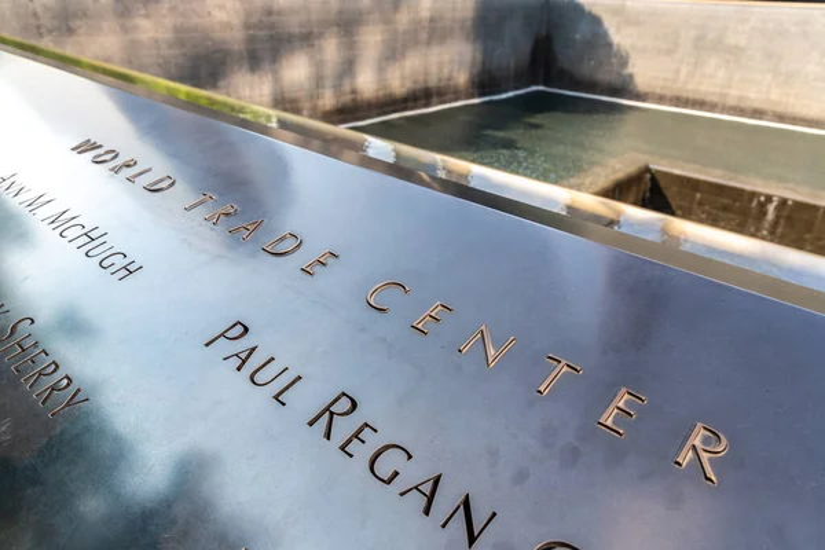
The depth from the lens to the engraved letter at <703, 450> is forty-two centimetres.
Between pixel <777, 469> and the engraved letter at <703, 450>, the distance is four centimetres.
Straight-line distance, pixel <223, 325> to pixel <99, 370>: ten centimetres.
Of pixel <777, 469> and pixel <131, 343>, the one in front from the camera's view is pixel <777, 469>.
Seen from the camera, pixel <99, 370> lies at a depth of fifty-four centimetres.
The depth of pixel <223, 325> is fifty-six centimetres.
